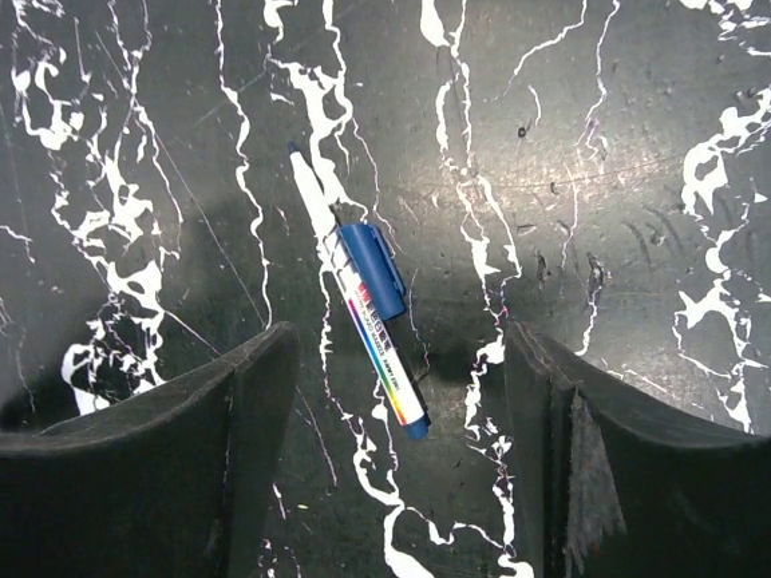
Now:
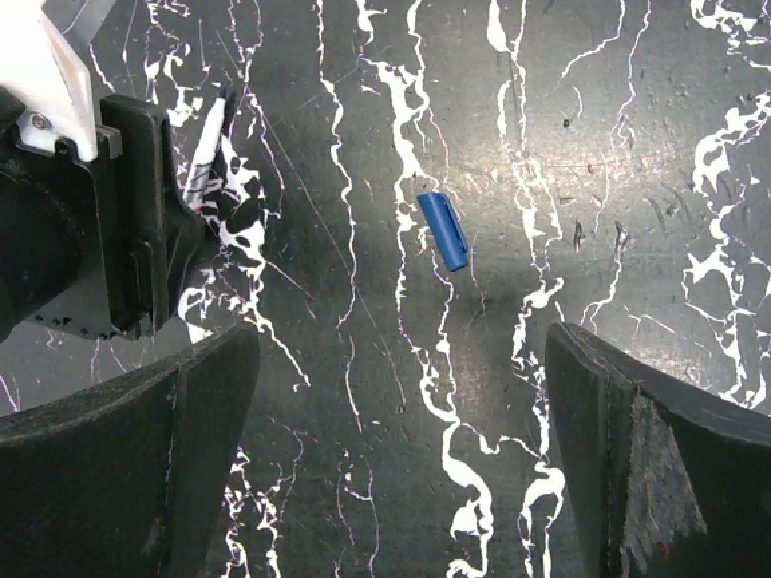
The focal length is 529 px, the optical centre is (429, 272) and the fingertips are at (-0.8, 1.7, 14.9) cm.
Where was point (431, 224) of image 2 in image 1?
[358, 262]
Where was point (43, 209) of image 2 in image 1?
out of view
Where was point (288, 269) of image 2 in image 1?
[190, 320]
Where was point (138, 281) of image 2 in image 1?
out of view
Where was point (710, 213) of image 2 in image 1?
[705, 240]
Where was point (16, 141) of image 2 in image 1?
out of view
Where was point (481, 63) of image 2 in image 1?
[414, 61]
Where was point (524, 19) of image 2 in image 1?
[465, 5]
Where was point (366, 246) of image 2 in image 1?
[282, 291]
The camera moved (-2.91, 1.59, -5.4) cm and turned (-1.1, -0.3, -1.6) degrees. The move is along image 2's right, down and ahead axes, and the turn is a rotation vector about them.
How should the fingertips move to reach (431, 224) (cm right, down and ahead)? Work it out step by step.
Same point in image 1: (358, 262)
Lens distortion: small
Corrected for the turn = (358, 262) rotated by (1.1, 0.3, 1.6) degrees = (361, 250)
Disparity in x = 361 - 431 = -70 px
Pixels from centre = 361 - 429 = -68 px
Depth = (focal length * move right - pixels from centre * move ahead) / disparity = (529 * (-2.91) - (-68) * (-5.4)) / (-70) = (-1539.39 - 367.2) / (-70) = -1906.59 / (-70) = 27.2 cm
Right of the camera = (x - centre x) * depth / focal length = (431 - 429) * 27.2 / 529 = 0.1 cm
Down from the camera = (y - centre y) * depth / focal length = (224 - 272) * 27.2 / 529 = -2.5 cm
From the fingertips = (right, down, depth) - fingertips = (0.1, -2.5, 27.2) - (-0.8, 1.7, 14.9) = (0.9, -4.2, 12.3) cm
Between the fingers? no
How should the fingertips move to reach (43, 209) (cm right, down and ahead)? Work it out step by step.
Same point in image 1: out of view, so can't triangulate
Depth by eye: about 17.3 cm
Right of the camera: about -12.8 cm
Down from the camera: about -2.1 cm
From the fingertips = (right, down, depth) - fingertips = (-12.8, -2.1, 17.3) - (-0.8, 1.7, 14.9) = (-12.0, -3.8, 2.4) cm
Between the fingers? no
